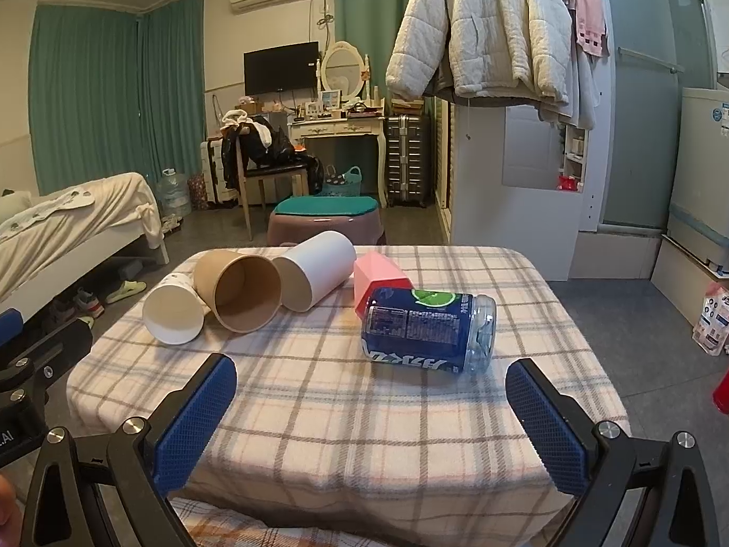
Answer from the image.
Reading this image like a line of Arabic text, which would you reach first, the blue bottle located at (429, 329) or the brown paper cup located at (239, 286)? Format: JSON
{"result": "the blue bottle"}
A list sorted from nearest to farthest from the camera puts the brown paper cup before the blue bottle located at (429, 329). Is that order correct or wrong? Format: JSON
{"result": "wrong"}
As the camera sees it, on which side, right or left, is the blue bottle located at (429, 329) free to be touched without a sideways swipe also catching the brown paper cup? Format: JSON
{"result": "right"}
